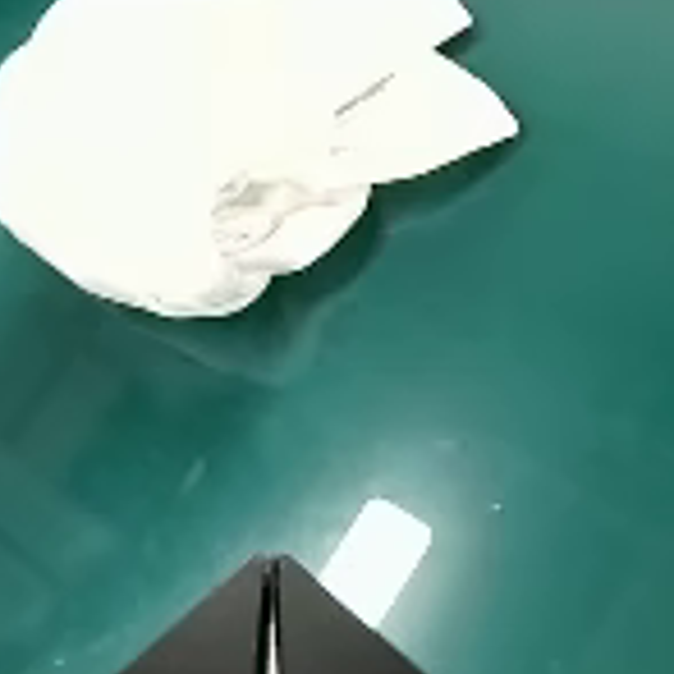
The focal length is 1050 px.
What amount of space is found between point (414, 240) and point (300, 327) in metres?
0.06

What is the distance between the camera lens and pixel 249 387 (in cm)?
47.5

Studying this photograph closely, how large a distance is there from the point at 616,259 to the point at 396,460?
4.79 inches

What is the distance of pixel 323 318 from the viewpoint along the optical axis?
477 millimetres

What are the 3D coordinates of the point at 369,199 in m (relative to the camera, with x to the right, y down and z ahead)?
(0.014, -0.063, 0.493)

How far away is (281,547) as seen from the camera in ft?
1.46

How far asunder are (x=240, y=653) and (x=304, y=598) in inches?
0.89

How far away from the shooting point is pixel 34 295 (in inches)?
20.73

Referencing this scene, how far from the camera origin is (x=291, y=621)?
0.14 meters

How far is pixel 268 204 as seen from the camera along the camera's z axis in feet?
1.52

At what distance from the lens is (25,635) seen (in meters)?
0.46

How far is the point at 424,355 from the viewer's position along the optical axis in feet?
1.50

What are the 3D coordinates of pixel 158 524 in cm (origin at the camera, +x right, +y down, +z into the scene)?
(-8.0, 8.4, 46.2)

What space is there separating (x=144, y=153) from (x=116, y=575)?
18.6 cm

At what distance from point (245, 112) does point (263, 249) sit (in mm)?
61

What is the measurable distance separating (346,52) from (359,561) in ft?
0.74

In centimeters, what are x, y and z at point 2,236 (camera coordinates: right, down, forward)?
(-17.8, -5.4, 54.9)

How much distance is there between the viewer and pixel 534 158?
0.48m
